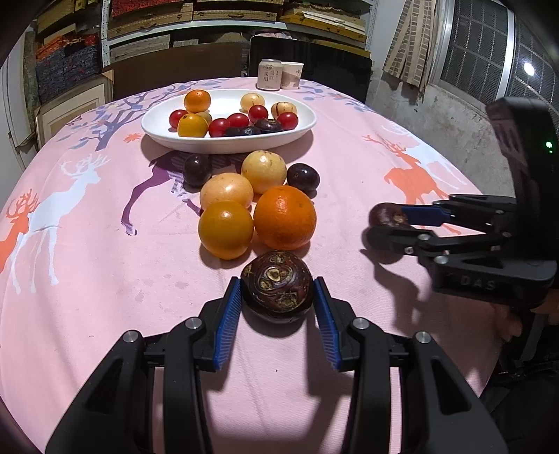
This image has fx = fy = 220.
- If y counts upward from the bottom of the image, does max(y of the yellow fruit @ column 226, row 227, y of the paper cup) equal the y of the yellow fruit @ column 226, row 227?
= no
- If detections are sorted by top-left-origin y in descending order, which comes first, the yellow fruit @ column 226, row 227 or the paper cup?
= the yellow fruit
